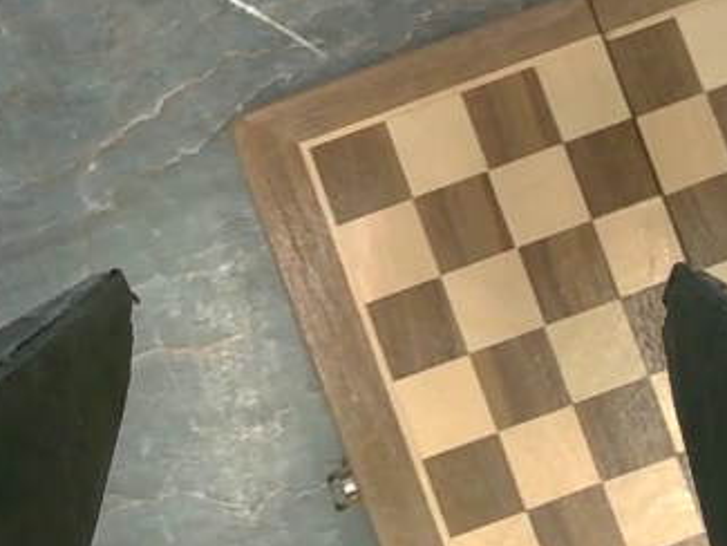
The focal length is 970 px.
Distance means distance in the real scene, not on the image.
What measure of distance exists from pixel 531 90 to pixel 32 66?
0.199 metres

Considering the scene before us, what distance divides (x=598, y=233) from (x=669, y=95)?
59 mm

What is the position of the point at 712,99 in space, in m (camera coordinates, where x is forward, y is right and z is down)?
(0.353, 0.131, -0.065)

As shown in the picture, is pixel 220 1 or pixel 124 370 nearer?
pixel 124 370

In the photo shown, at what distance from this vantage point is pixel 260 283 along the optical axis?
0.390m

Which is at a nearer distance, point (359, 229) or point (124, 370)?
point (124, 370)

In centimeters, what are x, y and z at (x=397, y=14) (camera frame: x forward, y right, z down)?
(38.2, 1.4, -10.4)

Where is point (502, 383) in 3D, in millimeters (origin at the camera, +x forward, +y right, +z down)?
(362, 52, 40)

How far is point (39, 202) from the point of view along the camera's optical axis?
39.3 centimetres

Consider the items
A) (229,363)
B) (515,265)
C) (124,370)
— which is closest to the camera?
(124,370)

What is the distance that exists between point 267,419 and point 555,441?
113mm

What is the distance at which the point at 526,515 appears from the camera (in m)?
0.364

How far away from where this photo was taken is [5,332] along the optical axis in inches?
4.76

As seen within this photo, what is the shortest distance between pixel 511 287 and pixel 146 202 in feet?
0.487

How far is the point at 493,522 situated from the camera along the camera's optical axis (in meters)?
0.365

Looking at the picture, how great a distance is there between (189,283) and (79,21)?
0.375 feet

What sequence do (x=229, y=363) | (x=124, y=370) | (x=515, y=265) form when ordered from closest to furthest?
(x=124, y=370)
(x=515, y=265)
(x=229, y=363)

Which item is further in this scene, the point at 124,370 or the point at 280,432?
the point at 280,432

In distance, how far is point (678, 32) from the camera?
0.352 meters

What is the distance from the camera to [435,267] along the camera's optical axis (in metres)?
0.361

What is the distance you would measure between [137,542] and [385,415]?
0.379 ft

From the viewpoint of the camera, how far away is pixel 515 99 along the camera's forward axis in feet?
1.168

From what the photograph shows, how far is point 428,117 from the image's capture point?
0.358m
